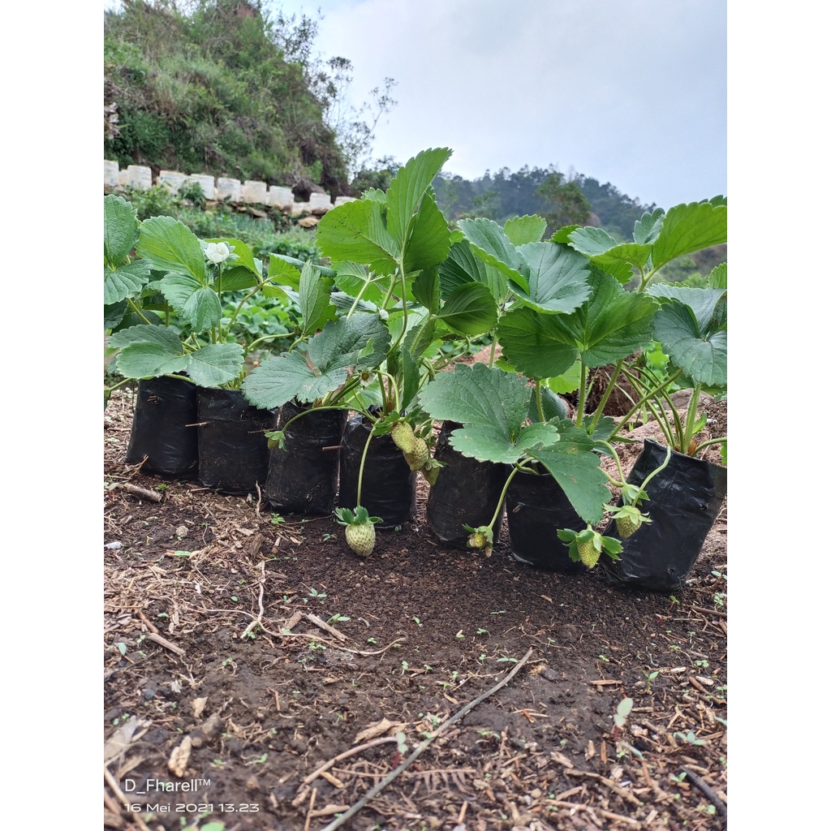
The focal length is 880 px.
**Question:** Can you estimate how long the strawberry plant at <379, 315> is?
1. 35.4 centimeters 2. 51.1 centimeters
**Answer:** 1

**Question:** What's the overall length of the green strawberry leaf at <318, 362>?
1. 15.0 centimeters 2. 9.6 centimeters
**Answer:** 1

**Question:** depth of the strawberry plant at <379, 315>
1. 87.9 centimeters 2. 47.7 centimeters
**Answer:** 1

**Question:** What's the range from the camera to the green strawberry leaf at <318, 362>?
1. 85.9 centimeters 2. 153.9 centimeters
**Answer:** 1

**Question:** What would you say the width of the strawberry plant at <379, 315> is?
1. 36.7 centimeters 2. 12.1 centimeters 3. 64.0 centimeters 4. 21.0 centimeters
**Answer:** 4

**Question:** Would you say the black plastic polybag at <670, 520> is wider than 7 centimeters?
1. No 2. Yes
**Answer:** 2

